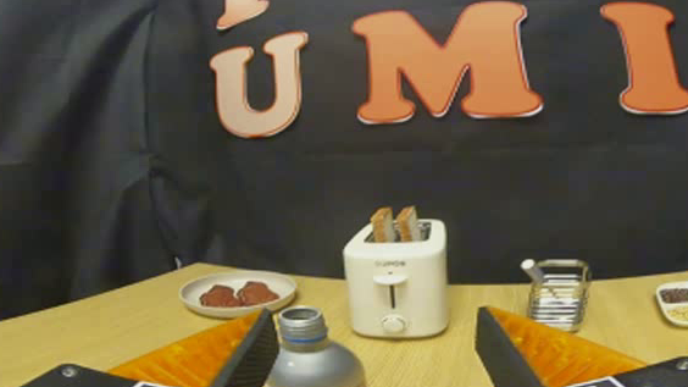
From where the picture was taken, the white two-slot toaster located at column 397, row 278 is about 45.9 cm away.
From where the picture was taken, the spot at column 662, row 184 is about 56.0 cm away.
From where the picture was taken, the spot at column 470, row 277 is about 74.2 cm away.
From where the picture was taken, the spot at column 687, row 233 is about 54.4 cm away.
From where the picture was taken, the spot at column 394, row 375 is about 41.2 cm away.
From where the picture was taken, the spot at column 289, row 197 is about 88.4 cm away.
